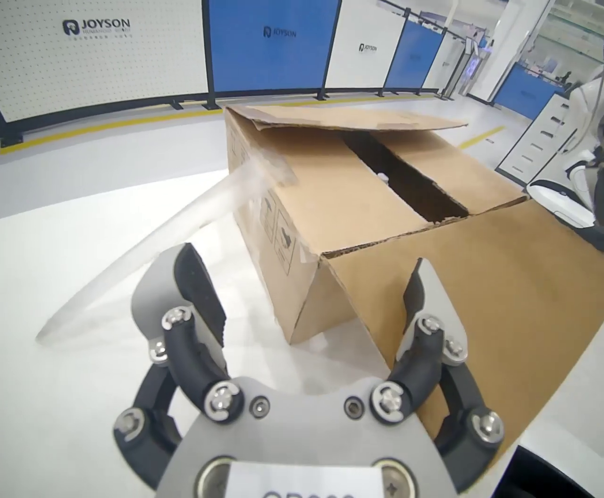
What is the distance between pixel column 215, row 94 and pixel column 64, row 361, measured point to point (meters)? Answer: 2.45m
Determine whether pixel column 512, row 23 is positioned farther from the camera than pixel column 215, row 94. Answer: yes
Compute the norm of the vector from pixel column 512, row 23 to pixel column 115, row 44. In meters, please. Answer: 5.48m
What distance is pixel column 64, row 361 from the camera at (meters)? Answer: 0.21m
